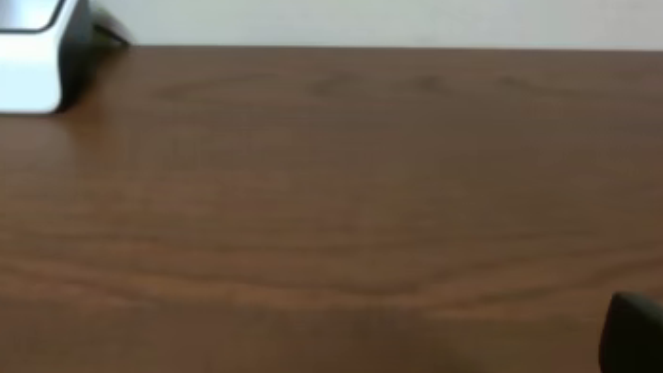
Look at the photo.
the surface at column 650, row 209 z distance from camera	15.4 in
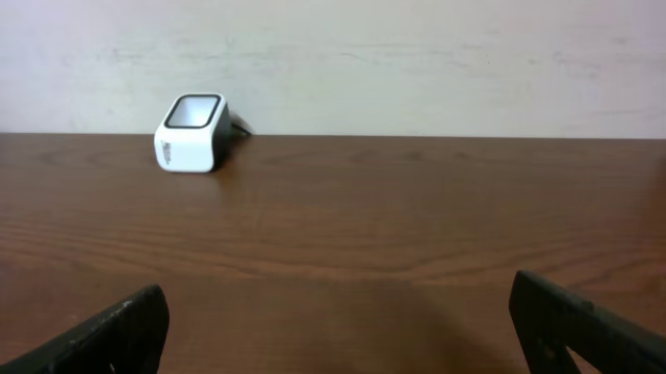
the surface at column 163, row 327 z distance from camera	3.7 in
